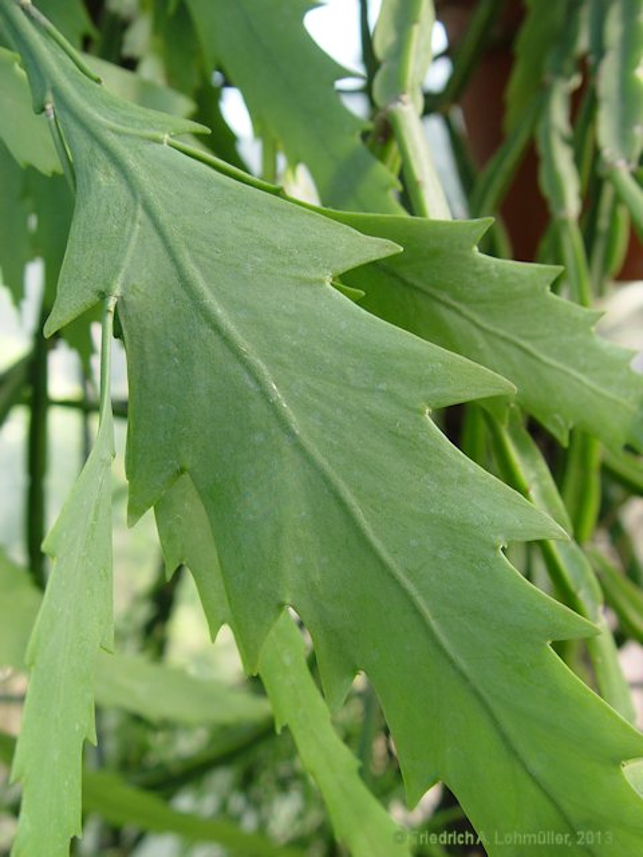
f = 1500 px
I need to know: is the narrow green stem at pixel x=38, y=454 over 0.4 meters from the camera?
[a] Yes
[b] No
a
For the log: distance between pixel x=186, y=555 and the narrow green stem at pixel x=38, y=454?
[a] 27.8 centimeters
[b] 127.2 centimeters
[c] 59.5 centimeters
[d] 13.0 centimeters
a
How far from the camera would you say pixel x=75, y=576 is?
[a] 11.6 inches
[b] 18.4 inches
a
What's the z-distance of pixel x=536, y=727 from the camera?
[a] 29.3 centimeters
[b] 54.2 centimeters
a
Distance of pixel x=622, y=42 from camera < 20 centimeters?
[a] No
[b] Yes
a
